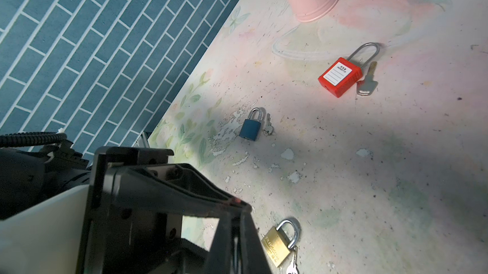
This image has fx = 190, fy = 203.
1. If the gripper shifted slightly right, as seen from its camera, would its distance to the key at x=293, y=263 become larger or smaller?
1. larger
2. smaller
2
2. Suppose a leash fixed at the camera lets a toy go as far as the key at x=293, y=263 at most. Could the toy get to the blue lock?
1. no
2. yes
1
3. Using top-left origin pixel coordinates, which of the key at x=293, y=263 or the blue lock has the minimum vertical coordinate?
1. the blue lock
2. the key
1
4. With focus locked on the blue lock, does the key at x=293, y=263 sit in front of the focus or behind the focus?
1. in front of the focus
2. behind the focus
1
